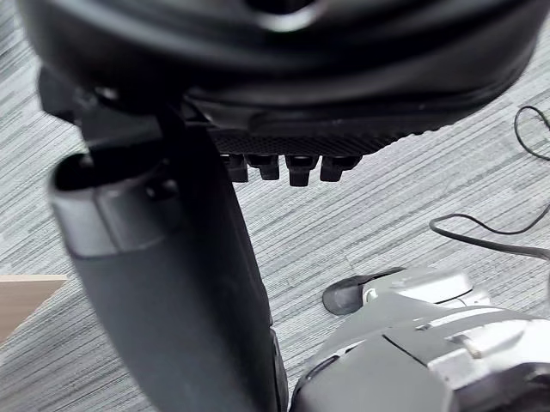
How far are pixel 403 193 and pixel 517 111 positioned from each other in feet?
0.99

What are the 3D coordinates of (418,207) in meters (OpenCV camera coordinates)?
(0.305, -0.001, 0.578)

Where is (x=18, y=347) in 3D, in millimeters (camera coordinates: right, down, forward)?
(-810, 433, 781)

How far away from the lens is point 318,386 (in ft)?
0.34

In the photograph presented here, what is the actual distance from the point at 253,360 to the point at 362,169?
1.958ft

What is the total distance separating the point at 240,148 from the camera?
3.18 inches

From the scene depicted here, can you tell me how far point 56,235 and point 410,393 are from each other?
100.2 cm

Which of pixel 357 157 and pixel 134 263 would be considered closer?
pixel 134 263

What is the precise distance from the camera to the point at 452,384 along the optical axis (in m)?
0.08

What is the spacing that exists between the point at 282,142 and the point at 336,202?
54.7 cm

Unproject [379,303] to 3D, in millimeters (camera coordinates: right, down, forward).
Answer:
(82, 79, 215)

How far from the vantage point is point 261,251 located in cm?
63.7

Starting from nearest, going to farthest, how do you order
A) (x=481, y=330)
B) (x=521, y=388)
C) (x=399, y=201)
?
(x=521, y=388), (x=481, y=330), (x=399, y=201)

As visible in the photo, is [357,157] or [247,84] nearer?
[247,84]

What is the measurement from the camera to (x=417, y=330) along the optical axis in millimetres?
112

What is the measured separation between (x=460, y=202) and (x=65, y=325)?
108.2 centimetres

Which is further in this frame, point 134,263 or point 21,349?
point 21,349

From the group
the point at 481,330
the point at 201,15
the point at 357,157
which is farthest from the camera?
the point at 357,157

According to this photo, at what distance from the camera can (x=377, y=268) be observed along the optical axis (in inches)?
22.64

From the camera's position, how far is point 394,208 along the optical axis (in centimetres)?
58.6

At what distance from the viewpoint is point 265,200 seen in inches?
25.48

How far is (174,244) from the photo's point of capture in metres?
0.05
